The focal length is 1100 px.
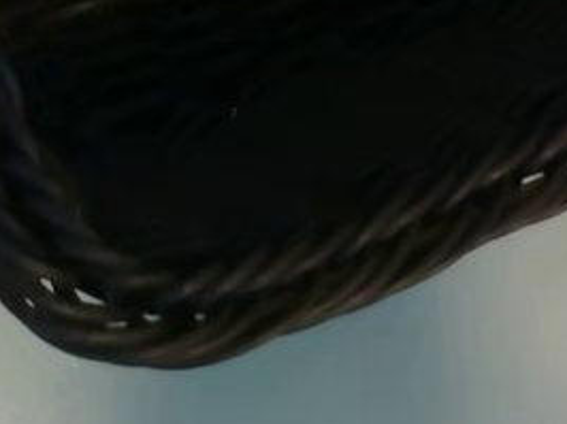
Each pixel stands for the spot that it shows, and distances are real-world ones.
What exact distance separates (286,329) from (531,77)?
0.075 m

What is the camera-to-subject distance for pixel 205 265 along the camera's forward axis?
0.158 meters

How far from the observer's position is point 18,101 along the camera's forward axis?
14.7 centimetres

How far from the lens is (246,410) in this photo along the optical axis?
24.2 cm

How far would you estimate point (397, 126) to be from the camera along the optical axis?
0.653ft

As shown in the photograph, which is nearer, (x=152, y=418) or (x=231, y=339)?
(x=231, y=339)

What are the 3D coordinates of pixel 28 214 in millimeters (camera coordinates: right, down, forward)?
(-34, 0, 147)

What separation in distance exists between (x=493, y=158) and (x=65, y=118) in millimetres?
80

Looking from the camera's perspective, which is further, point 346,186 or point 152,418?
point 152,418

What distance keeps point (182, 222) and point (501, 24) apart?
3.93 inches

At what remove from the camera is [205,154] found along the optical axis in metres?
0.206

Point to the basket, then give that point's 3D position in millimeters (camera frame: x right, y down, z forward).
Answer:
(180, 265), at (-15, 8, 157)

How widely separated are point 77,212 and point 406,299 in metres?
0.125

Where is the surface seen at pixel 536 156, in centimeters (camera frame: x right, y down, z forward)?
(4.1, -0.9, 18.3)

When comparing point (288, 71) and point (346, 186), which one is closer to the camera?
point (346, 186)

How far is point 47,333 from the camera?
150 millimetres

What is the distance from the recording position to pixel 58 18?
0.206 m

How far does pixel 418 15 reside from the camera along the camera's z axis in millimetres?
243
